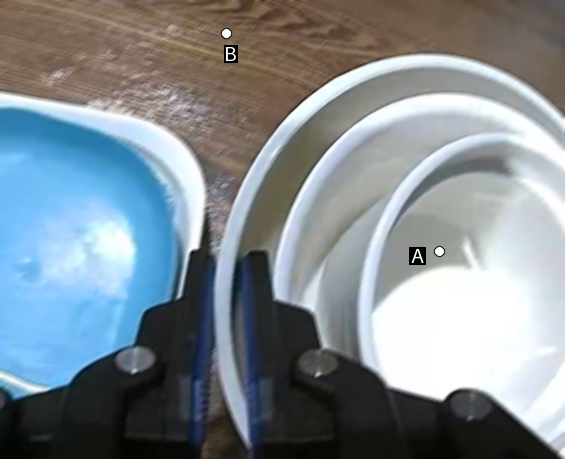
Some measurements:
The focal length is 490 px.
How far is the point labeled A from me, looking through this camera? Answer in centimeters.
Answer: 13.8
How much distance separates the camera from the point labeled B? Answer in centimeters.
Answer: 24.5
